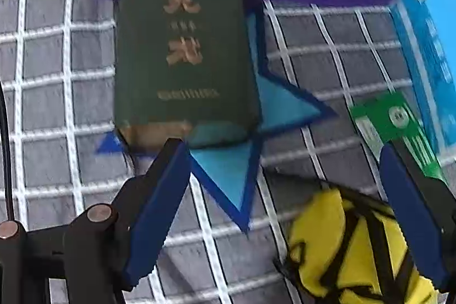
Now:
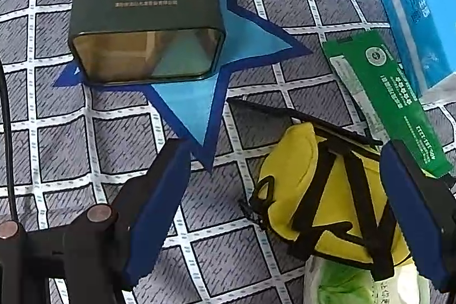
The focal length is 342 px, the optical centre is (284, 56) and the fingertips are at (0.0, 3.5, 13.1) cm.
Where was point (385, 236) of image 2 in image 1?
[400, 287]
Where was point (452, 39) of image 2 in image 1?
out of view
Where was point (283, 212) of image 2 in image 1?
[313, 271]
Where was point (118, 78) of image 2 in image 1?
[157, 145]
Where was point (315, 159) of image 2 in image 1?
[342, 226]
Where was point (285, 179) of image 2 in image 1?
[315, 244]
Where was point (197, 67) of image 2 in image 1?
[232, 134]
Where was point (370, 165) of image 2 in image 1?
[389, 224]
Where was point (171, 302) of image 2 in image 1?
out of view
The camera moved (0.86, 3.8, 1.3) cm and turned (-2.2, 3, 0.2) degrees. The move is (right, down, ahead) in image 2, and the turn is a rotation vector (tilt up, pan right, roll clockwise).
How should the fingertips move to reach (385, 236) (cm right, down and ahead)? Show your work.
Match in image 1: (400, 287)
Lens distortion: too large to triangulate
Depth ≈ 16.0 cm
Right of the camera ≈ 5.4 cm
Down from the camera ≈ 9.6 cm
Offset = (right, down, depth) - fingertips = (5.4, 9.6, 16.0) - (0.0, 3.5, 13.1) = (5.4, 6.1, 2.9) cm
Would closing now pinch that exact spot? no
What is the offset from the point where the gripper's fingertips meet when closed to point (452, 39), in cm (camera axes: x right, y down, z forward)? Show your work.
Match in image 1: out of view, so can't triangulate
Depth ≈ 21.9 cm
Right of the camera ≈ 11.8 cm
Down from the camera ≈ -1.2 cm
Offset = (right, down, depth) - fingertips = (11.8, -1.2, 21.9) - (0.0, 3.5, 13.1) = (11.8, -4.7, 8.8) cm
Would closing now pinch that exact spot? no
